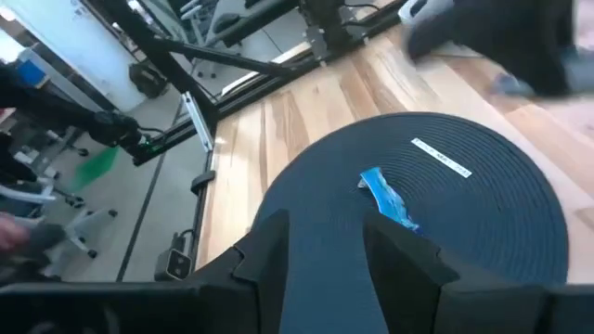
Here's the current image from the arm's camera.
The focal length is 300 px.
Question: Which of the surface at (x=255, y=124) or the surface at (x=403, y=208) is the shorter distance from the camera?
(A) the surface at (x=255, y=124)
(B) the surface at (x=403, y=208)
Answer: (B)

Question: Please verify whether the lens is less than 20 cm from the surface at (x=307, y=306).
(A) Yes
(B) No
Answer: (B)

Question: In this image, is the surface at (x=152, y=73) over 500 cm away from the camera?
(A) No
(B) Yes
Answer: (A)

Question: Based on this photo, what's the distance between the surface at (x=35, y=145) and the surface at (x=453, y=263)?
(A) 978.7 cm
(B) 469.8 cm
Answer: (B)

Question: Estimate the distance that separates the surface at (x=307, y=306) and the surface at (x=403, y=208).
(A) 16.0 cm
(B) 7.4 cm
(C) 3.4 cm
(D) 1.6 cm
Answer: (A)

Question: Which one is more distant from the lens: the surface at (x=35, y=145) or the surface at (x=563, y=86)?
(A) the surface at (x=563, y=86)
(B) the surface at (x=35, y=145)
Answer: (B)

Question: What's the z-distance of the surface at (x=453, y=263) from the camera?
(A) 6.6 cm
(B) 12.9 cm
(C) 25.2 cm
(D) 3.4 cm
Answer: (A)

